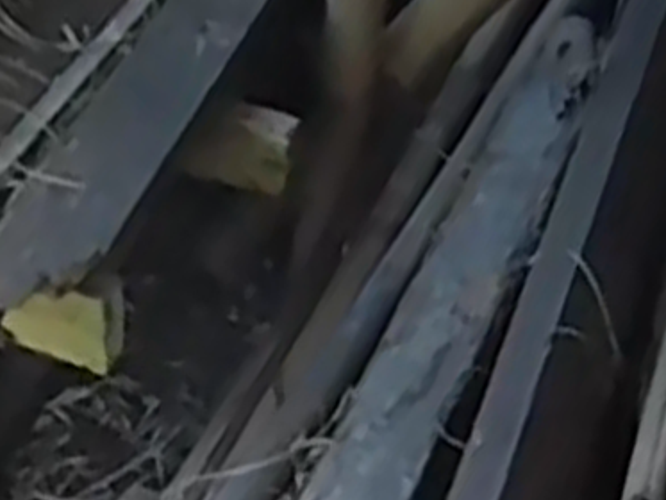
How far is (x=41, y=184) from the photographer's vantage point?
3.527 feet

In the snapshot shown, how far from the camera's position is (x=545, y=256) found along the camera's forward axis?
117.2 centimetres

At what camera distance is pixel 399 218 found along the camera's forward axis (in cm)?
133.9

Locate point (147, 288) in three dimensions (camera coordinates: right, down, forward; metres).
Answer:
(-0.216, 0.045, 1.664)

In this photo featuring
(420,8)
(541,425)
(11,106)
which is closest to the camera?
(541,425)

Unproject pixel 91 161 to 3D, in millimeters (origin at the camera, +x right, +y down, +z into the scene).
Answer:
(-183, -67, 1096)

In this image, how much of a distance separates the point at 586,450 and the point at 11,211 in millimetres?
468

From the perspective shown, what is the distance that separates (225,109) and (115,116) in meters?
0.11

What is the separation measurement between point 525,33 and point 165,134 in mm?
624

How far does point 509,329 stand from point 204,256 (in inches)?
23.14

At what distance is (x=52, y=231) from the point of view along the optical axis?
103.6 centimetres

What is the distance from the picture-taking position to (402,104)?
1.45 meters

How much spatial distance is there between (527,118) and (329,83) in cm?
19.8

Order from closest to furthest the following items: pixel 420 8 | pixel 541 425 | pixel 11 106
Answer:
pixel 541 425 → pixel 11 106 → pixel 420 8

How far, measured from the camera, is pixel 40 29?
1.22m

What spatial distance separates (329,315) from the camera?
127.6 cm

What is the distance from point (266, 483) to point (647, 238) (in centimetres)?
37.0

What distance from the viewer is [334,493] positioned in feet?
3.60

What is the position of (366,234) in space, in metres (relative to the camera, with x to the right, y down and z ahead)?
(0.032, -0.014, 1.338)

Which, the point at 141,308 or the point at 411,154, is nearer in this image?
the point at 411,154

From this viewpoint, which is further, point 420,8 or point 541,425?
point 420,8

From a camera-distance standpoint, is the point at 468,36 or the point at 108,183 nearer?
the point at 108,183

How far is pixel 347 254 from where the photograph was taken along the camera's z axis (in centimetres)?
133.0
